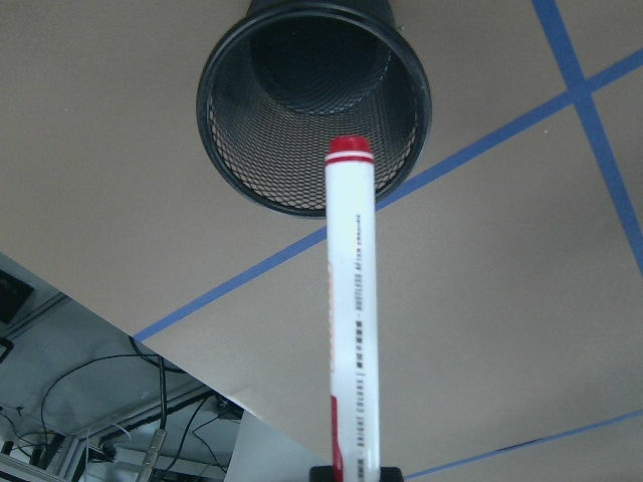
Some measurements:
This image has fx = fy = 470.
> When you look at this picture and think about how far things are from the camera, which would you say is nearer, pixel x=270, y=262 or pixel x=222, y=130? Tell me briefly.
Closer: pixel x=222, y=130
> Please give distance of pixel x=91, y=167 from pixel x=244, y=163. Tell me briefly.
Around 16.3 centimetres.
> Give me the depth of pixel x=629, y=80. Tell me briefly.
Roughly 26.6 centimetres from the viewpoint.
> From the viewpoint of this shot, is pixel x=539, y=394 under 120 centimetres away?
Yep.
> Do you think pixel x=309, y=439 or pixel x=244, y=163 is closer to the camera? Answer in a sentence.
Pixel x=244, y=163 is closer to the camera.
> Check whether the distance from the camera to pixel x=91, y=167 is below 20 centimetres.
Nope.
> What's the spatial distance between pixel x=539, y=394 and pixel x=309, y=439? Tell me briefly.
26.3 centimetres
